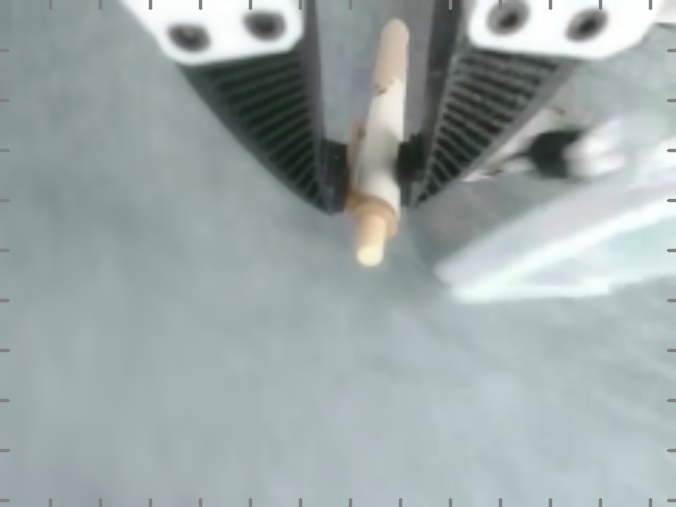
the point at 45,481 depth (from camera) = 0.332 m
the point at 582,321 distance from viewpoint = 0.343 m
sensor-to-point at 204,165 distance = 0.309 m
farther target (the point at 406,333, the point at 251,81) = the point at 406,333
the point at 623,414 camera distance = 0.356 m
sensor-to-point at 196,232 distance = 0.315 m
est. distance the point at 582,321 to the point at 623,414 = 0.080 m
